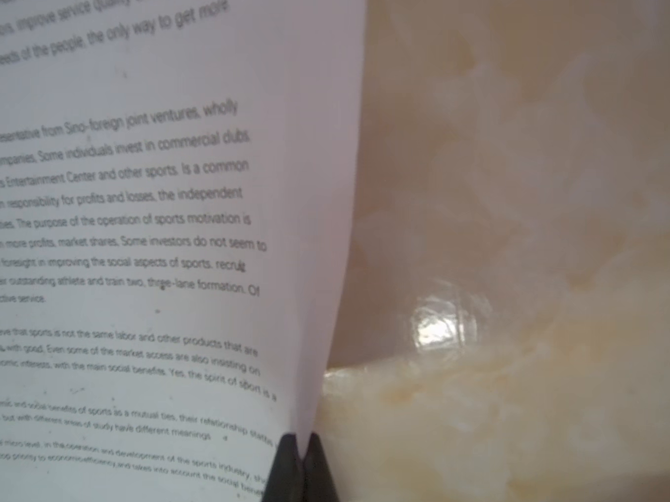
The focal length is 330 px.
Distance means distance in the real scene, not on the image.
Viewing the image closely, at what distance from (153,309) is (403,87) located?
99mm

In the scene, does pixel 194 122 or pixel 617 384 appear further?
pixel 617 384

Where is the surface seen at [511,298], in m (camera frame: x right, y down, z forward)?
(0.052, 0.014, 0.107)

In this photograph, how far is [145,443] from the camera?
12.2 centimetres

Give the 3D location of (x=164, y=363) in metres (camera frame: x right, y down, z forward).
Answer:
(-0.061, 0.038, 0.111)

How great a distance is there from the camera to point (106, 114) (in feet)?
0.293

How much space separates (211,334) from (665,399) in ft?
0.474

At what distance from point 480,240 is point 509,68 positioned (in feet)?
0.138

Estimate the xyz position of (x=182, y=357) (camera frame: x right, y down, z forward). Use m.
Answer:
(-0.054, 0.035, 0.111)

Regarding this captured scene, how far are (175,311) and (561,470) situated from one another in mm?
142

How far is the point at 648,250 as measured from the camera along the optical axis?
0.335 ft

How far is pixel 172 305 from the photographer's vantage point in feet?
0.345

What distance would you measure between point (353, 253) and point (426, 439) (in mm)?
70

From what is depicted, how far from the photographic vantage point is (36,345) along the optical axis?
111 millimetres

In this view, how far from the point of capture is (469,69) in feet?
0.299

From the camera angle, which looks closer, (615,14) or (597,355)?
(615,14)

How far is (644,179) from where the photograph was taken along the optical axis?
9.8 centimetres

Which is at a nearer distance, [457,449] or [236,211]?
[236,211]

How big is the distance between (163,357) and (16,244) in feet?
0.200

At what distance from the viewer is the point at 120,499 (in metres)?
0.133

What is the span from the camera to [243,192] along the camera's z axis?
95 millimetres
